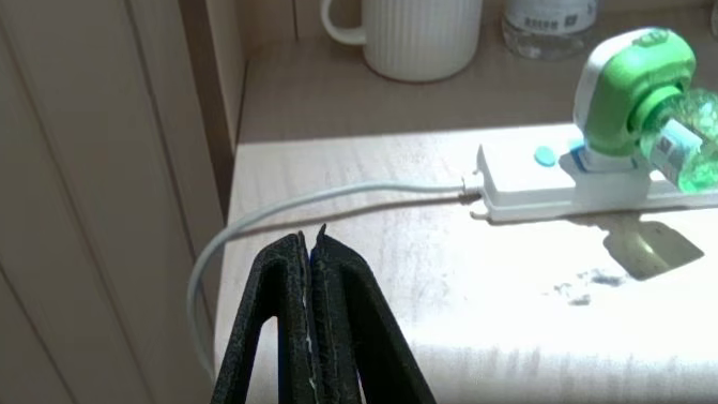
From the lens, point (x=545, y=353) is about sixteen inches away.
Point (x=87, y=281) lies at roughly thirty-six inches from the camera.
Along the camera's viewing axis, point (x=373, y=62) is twenty-three inches out.
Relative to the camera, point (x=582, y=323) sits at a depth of sixteen inches.
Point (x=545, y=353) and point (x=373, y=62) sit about eleven inches from each other.
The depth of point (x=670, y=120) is fifteen inches.
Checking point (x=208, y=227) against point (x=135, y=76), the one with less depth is point (x=135, y=76).
